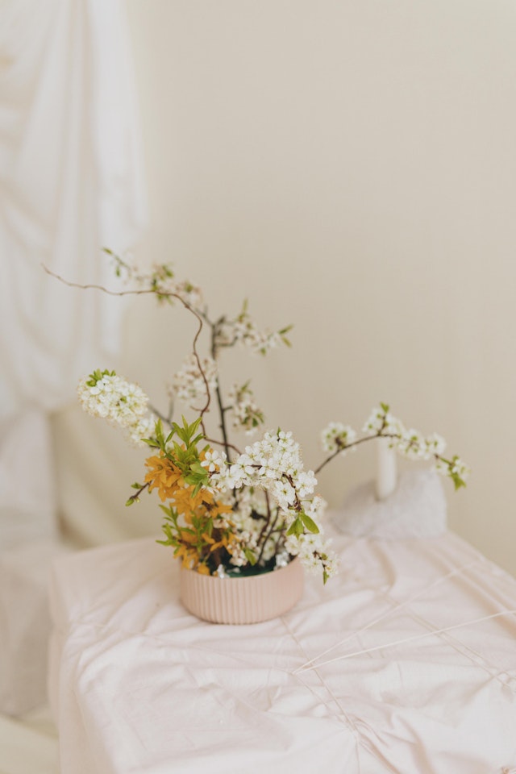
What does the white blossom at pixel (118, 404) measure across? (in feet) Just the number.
0.2
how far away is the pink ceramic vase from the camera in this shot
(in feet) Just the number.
5.1
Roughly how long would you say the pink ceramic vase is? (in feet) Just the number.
0.5
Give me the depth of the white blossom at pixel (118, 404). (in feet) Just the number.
4.7
